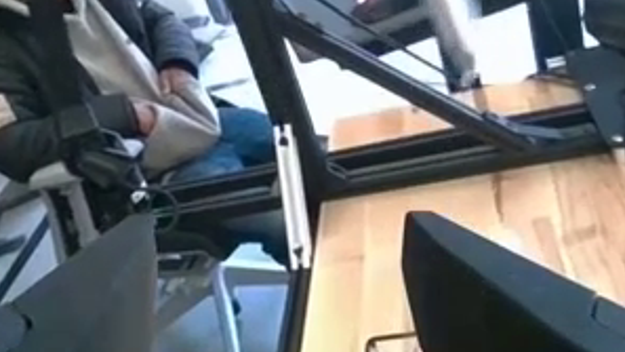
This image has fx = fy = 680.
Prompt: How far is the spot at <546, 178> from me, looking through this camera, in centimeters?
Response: Maybe 71.4 cm.

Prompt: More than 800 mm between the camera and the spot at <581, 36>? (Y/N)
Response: Y

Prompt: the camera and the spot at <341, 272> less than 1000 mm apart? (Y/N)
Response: Y

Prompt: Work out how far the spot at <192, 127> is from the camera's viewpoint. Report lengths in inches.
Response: 58.9 in, roughly.

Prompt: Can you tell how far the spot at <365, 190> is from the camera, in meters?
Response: I'd say 0.780 m.

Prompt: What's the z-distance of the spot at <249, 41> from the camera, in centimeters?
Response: I'd estimate 67.8 cm.

